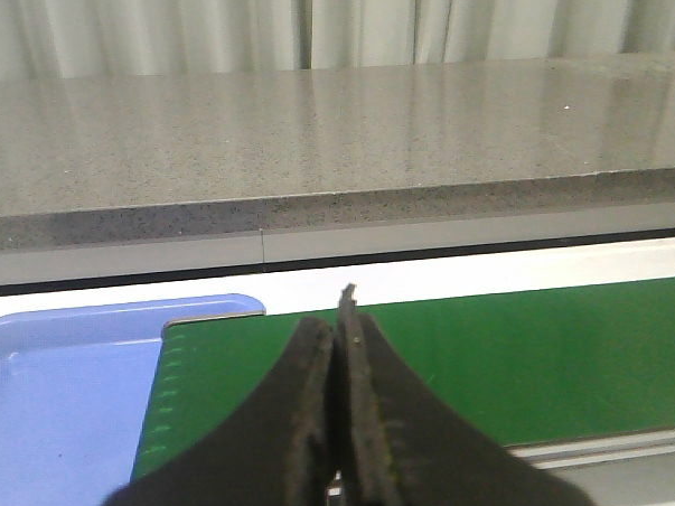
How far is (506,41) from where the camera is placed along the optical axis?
3.928ft

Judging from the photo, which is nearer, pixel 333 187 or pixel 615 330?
pixel 615 330

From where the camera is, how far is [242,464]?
65 mm

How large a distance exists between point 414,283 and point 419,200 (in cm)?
9.1

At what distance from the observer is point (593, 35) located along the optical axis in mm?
1205

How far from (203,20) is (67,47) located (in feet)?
0.866

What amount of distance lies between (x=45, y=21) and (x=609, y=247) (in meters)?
1.047

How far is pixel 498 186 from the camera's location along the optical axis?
0.611 metres

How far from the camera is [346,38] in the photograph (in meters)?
1.149

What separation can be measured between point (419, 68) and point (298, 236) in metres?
0.678

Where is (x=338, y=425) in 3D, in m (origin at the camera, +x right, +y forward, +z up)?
(0.000, 0.104, -0.032)

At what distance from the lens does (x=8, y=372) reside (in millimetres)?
484

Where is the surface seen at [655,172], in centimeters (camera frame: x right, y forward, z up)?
(36.3, 63.0, 9.2)

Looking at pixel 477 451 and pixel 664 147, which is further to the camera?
pixel 664 147

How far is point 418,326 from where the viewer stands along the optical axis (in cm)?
42.4

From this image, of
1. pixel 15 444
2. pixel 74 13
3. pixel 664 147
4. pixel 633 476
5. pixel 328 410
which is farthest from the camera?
pixel 74 13

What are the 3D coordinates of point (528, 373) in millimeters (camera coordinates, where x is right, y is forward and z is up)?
(129, 379, -81)

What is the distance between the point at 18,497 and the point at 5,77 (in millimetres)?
961

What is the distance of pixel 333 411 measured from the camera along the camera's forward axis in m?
0.100

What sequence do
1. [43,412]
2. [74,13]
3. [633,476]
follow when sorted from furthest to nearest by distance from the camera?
1. [74,13]
2. [43,412]
3. [633,476]

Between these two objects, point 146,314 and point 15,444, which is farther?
point 146,314

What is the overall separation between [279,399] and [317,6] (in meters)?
1.127

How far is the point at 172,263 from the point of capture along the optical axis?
608 millimetres
